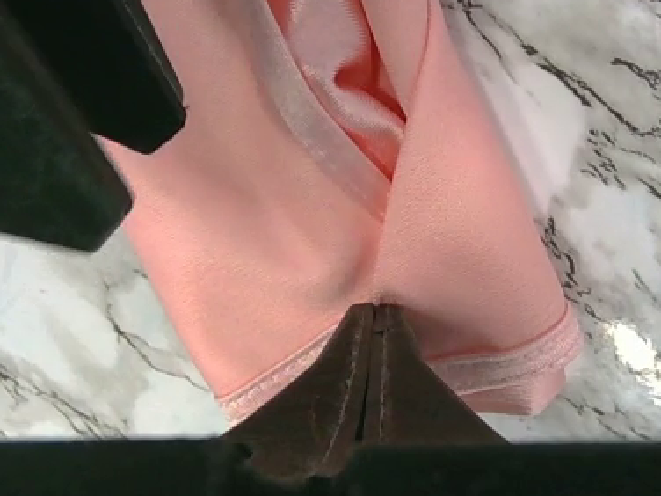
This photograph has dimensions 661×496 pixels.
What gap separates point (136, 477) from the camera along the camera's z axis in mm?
35

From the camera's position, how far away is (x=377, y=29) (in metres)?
0.12

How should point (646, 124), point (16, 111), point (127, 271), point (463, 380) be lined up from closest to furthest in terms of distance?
point (16, 111), point (646, 124), point (463, 380), point (127, 271)

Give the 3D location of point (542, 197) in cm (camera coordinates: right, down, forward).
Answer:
(4.3, -1.0, 13.6)

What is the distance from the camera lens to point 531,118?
131 mm

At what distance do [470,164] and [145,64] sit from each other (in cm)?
6.1

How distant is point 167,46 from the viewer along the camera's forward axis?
14.1cm

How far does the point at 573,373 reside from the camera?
149 millimetres

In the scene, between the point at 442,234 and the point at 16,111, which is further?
the point at 442,234

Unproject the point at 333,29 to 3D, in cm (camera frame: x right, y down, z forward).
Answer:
(0.1, -4.1, 12.7)

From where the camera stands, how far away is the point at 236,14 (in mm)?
134

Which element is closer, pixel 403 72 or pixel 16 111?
pixel 16 111

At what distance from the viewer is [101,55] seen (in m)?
0.10

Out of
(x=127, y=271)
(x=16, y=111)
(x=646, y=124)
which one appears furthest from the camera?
(x=127, y=271)

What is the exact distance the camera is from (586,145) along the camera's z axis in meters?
0.13

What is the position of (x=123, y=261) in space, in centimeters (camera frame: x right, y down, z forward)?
(-5.2, 0.3, 18.2)

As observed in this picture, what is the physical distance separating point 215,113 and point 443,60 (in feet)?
0.16

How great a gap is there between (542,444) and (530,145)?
0.11 meters

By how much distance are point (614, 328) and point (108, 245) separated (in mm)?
124

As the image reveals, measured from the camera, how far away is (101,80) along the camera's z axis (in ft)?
0.33

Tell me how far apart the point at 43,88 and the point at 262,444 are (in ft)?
0.15

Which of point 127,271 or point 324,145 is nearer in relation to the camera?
point 324,145

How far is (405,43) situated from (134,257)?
0.305ft
